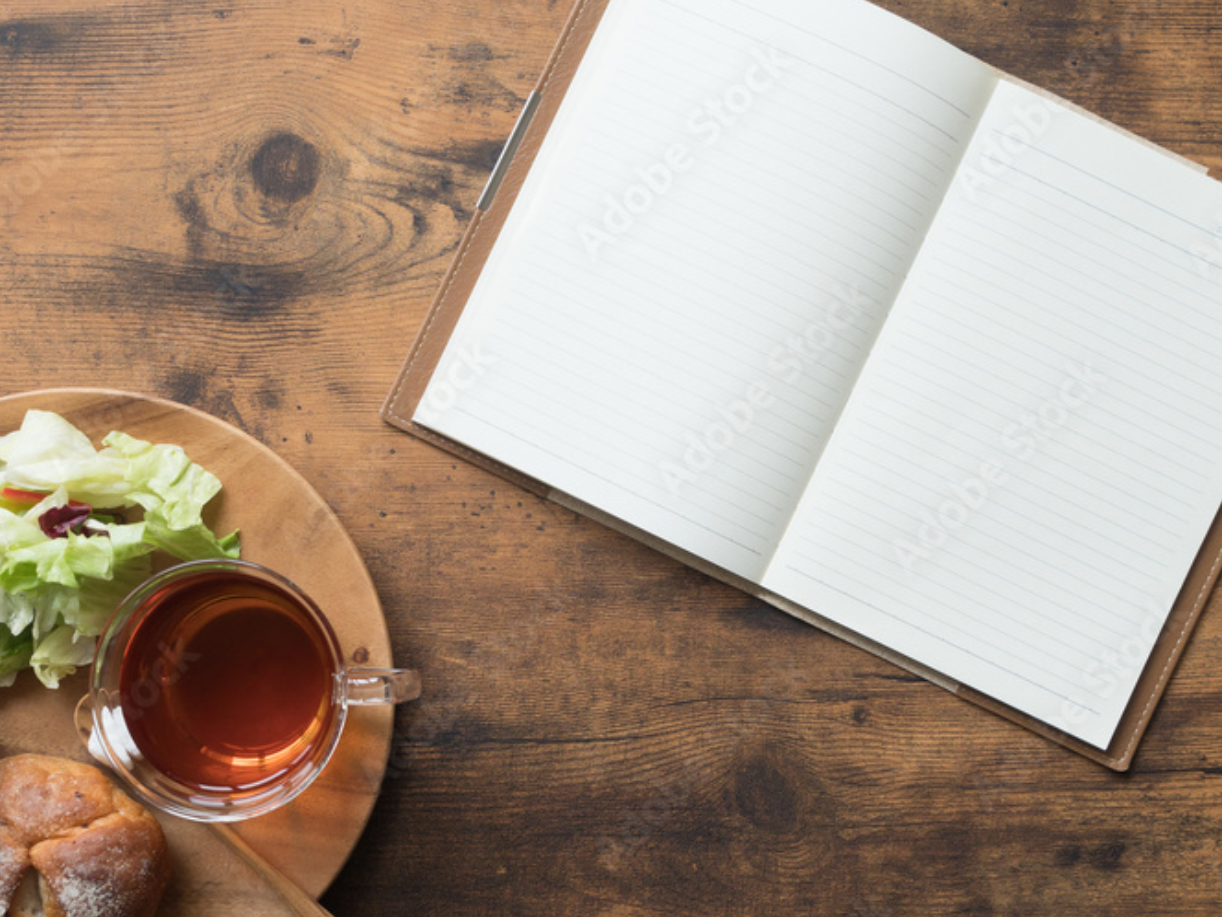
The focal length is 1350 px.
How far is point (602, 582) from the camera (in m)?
0.53
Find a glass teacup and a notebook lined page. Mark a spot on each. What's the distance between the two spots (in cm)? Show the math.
Glass teacup: at (225, 689), depth ≈ 48.1 cm
Notebook lined page: at (707, 243), depth ≈ 51.7 cm
Offset in the image plane ≈ 24.2 cm
Depth offset = 51.7 − 48.1 = 3.6 cm
Total distance = √(offset in the image plane² + depth offset²) = √(24.2² + 3.6²) = 24.5 cm
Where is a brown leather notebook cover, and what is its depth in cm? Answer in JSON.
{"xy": [494, 223], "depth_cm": 52.8}
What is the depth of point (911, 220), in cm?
52.0
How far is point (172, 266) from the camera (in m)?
0.53
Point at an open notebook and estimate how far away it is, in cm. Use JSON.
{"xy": [873, 332], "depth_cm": 52.3}
